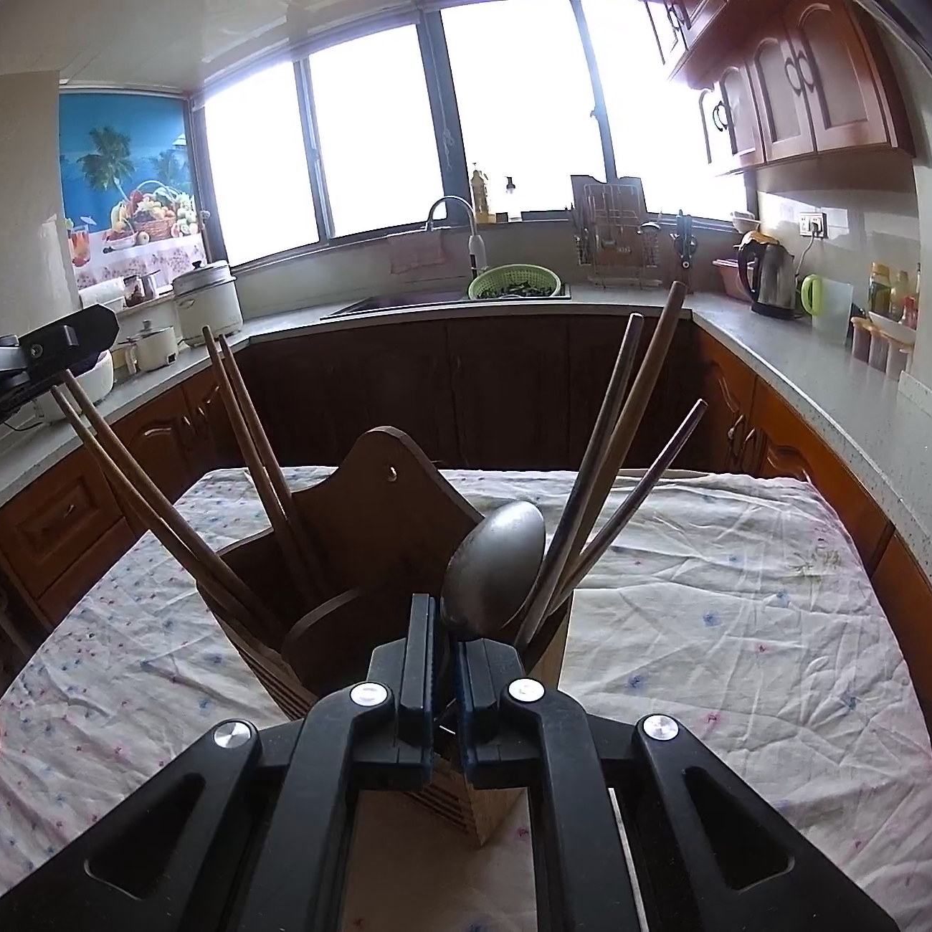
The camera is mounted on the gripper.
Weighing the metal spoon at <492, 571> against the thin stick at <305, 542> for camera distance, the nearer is the metal spoon.
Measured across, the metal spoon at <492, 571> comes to 2.2 cm.
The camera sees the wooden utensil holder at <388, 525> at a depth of 17.3 cm.
